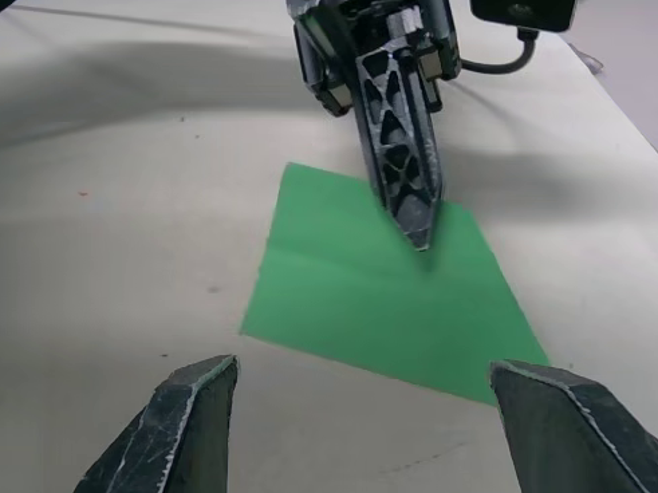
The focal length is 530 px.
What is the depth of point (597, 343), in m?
0.218
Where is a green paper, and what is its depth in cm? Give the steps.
Position in the image: (347, 294)
Edge pixels: (267, 248), (526, 319)
Size in pixels = sqrt((526 - 267)^2 + (319 - 248)^2) = 269 px
Real size ≈ 11.4 cm
Depth = focal length * real size / size in pixels = 530 * 11.4 / 269 = 22.5 cm
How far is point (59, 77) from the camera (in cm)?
27.6
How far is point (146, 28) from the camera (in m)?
0.313
